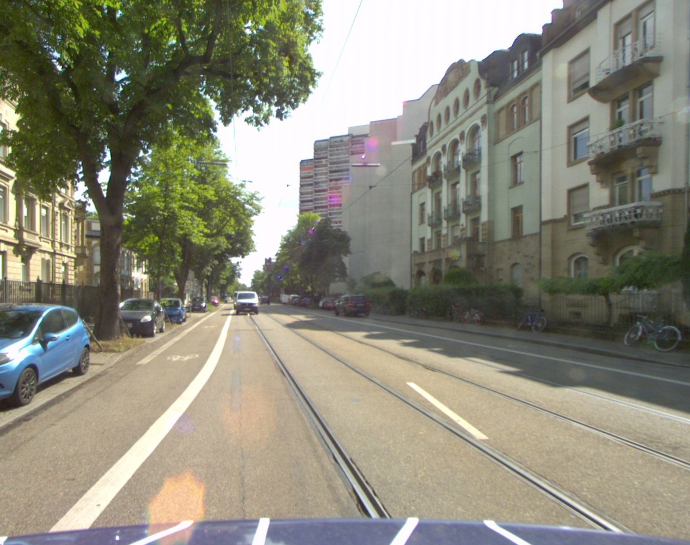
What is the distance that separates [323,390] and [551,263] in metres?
23.6

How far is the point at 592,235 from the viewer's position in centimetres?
2356

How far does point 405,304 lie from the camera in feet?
116

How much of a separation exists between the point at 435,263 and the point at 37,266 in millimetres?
30080

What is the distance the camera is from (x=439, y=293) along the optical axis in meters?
27.4

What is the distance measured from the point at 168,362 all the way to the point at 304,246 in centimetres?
5484

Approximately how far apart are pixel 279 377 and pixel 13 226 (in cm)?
2491

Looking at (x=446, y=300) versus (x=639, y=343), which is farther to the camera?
(x=446, y=300)

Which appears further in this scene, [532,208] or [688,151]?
[532,208]

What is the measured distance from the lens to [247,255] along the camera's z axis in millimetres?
65312

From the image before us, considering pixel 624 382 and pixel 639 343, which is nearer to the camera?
pixel 624 382

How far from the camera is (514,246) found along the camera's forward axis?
3144cm

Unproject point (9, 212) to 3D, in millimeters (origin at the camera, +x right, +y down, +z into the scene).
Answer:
(-20299, -3715, 23487)

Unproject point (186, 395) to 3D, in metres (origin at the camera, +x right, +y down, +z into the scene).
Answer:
(-2.67, 2.05, 6.86)

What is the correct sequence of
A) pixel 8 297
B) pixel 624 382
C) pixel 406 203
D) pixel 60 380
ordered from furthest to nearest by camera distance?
1. pixel 406 203
2. pixel 8 297
3. pixel 624 382
4. pixel 60 380

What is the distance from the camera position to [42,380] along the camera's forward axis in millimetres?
6016

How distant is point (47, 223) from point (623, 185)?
3482cm

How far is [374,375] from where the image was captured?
9105 mm

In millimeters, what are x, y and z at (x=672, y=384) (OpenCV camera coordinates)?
(6054, 2179, 9536)

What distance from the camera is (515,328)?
20654 millimetres

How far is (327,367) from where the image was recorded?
387 inches

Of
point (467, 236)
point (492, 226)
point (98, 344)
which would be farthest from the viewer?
point (467, 236)

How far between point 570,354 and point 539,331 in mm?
4778
